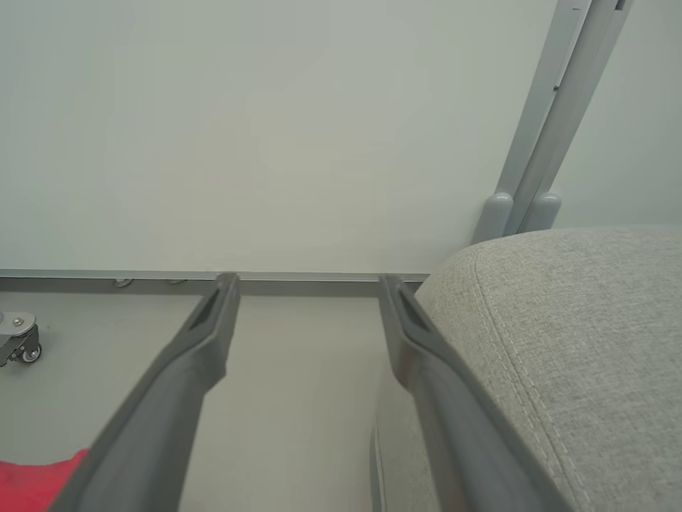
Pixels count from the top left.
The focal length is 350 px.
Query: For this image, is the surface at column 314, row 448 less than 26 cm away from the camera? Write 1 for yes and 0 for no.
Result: 0
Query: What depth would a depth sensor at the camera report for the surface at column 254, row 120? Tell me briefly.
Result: Measured from the camera, the surface at column 254, row 120 is 44.3 cm away.
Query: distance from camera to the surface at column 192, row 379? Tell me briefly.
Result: In camera coordinates, the surface at column 192, row 379 has a depth of 7.4 cm.
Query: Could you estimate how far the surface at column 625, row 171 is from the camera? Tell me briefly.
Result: The surface at column 625, row 171 lies at roughly 52.3 cm from the camera.
